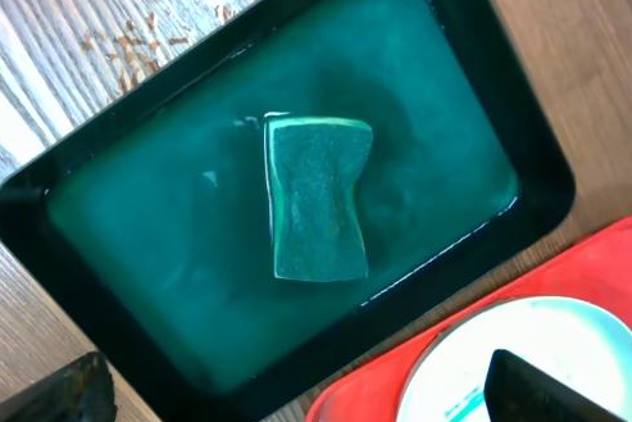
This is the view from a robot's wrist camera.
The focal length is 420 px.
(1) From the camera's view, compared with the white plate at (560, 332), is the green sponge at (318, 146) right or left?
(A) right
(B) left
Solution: (B) left
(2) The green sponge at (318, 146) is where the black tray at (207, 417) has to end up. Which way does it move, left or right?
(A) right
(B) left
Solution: (A) right
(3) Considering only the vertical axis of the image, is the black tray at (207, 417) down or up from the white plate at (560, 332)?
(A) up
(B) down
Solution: (B) down
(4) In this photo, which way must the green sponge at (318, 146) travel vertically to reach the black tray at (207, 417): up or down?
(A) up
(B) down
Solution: (B) down
